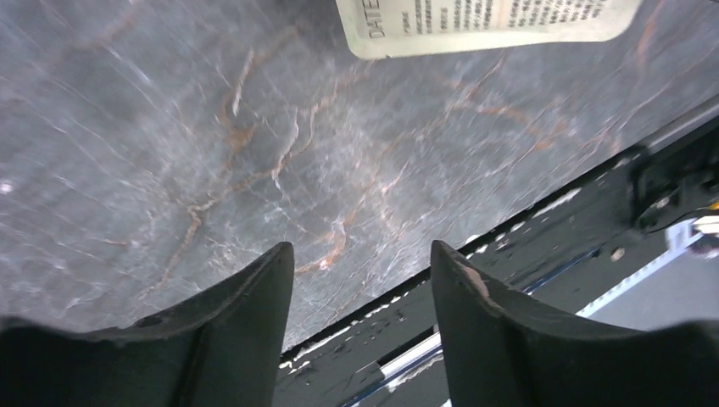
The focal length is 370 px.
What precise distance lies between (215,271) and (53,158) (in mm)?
95

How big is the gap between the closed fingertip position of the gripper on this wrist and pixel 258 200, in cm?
8.6

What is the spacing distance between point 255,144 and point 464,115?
0.432 feet

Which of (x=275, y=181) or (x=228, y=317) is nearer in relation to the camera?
(x=228, y=317)

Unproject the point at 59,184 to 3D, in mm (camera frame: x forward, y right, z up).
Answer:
(176, -148, 10)

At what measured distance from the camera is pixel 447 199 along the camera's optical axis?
0.821 ft

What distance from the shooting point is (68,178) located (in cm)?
17.6

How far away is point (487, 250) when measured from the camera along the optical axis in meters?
0.273

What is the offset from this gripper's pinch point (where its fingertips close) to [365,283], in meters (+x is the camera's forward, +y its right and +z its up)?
(0.098, 0.002, -0.035)

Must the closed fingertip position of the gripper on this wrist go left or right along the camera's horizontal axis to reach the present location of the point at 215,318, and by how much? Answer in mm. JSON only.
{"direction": "left", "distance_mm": 29}

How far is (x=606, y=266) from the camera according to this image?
318mm

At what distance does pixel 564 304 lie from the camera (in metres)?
0.313

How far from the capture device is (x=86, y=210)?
182 millimetres

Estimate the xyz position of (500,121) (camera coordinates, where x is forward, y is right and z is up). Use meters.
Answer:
(0.247, 0.091, 0.056)

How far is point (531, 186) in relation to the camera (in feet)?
0.889

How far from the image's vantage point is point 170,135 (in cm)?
18.5

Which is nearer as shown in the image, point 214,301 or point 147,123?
point 214,301

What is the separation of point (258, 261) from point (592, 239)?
0.292 m

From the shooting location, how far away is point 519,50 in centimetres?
23.7

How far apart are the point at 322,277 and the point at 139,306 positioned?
0.343ft

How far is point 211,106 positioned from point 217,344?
0.482 feet

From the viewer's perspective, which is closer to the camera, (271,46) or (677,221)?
(271,46)

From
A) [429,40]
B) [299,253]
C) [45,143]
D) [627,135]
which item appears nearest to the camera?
[429,40]

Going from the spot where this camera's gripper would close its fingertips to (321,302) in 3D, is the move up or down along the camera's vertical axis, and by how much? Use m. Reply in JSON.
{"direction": "down", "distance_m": 0.045}

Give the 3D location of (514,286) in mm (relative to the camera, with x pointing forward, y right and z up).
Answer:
(293, 119, -65)

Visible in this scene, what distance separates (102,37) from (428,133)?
0.578ft

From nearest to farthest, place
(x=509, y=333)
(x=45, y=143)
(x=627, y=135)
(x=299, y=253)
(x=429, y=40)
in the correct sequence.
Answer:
(x=509, y=333) → (x=429, y=40) → (x=45, y=143) → (x=299, y=253) → (x=627, y=135)
